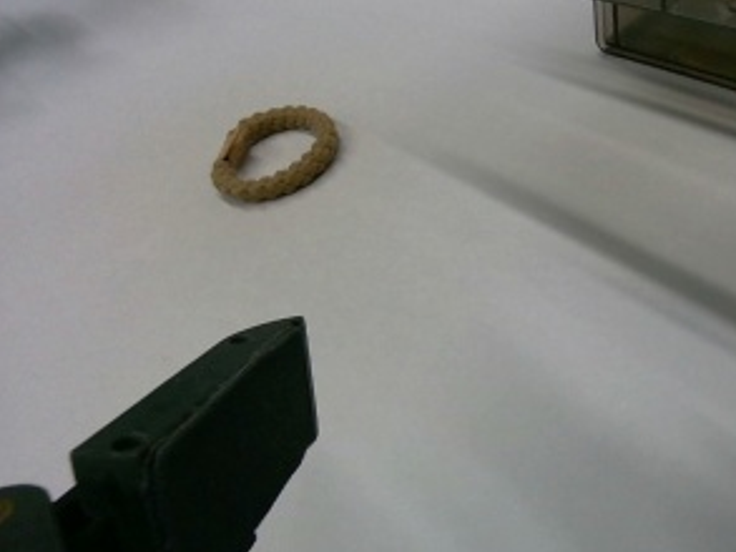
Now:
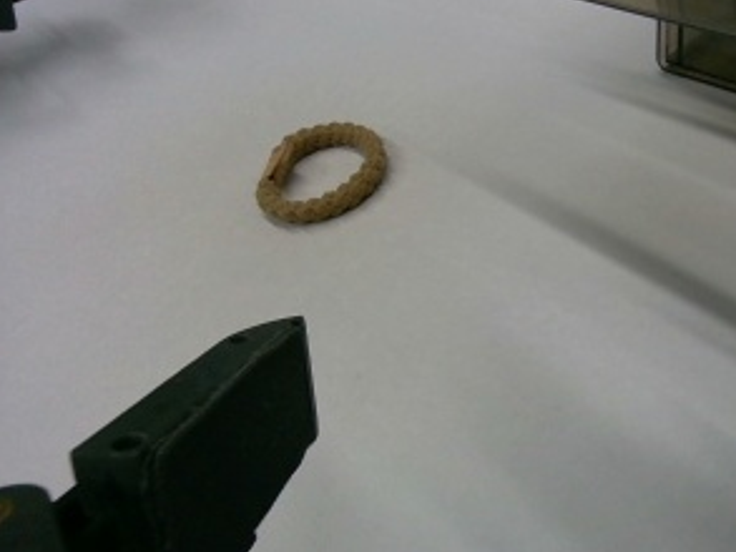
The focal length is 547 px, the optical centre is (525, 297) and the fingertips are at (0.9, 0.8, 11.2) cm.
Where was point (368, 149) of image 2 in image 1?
[320, 130]
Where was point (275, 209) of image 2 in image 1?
[229, 188]
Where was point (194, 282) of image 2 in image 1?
[151, 260]
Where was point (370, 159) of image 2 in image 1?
[321, 139]
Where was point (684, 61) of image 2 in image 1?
[620, 42]
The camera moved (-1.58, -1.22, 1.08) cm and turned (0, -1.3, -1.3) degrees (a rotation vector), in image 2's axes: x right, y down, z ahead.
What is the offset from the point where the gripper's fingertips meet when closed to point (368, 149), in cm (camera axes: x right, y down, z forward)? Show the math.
In image 1: (320, 130)
Lens distortion: small
Corrected for the turn = (320, 130) rotated by (0, 1.3, 1.3) degrees = (338, 127)
Parallax in x = 338 - 368 = -30 px
Pixels from centre = 338 - 525 = -187 px
Depth = (focal length * move right - pixels from centre * move ahead) / parallax = (547 * (-1.58) - (-187) * 1.08) / (-30) = (-864.26 - (-201.96)) / (-30) = -662.3 / (-30) = 22.1 cm
Right of the camera = (x - centre x) * depth / focal length = (368 - 525) * 22.1 / 547 = -6.3 cm
Down from the camera = (y - centre y) * depth / focal length = (149 - 297) * 22.1 / 547 = -6.0 cm
Offset = (right, down, depth) - fingertips = (-6.3, -6.0, 22.1) - (0.9, 0.8, 11.2) = (-7.2, -6.8, 10.9) cm
If I closed now, would that point be between the fingertips? no
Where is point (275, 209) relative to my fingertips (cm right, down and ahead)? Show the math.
In image 1: (229, 188)
Lens distortion: small
Corrected for the turn = (229, 188) rotated by (0, 1.3, 1.3) degrees = (247, 183)
Parallax in x = 247 - 275 = -28 px
Pixels from centre = 247 - 525 = -278 px
Depth = (focal length * move right - pixels from centre * move ahead) / parallax = (547 * (-1.58) - (-278) * 1.08) / (-28) = (-864.26 - (-300.24)) / (-28) = -564.02 / (-28) = 20.1 cm
Right of the camera = (x - centre x) * depth / focal length = (275 - 525) * 20.1 / 547 = -9.2 cm
Down from the camera = (y - centre y) * depth / focal length = (209 - 297) * 20.1 / 547 = -3.2 cm
Offset = (right, down, depth) - fingertips = (-9.2, -3.2, 20.1) - (0.9, 0.8, 11.2) = (-10.1, -4.0, 8.9) cm
If I closed now, would that point be between the fingertips? no
